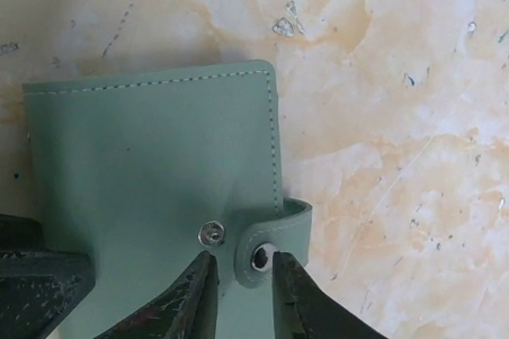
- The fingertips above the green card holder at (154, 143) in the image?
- No.
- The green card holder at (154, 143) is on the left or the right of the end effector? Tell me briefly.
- The green card holder at (154, 143)? left.
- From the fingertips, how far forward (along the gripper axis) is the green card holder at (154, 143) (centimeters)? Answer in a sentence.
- The green card holder at (154, 143) is 2.2 cm ahead.
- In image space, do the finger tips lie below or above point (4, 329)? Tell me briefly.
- In the image, the finger tips are above point (4, 329).
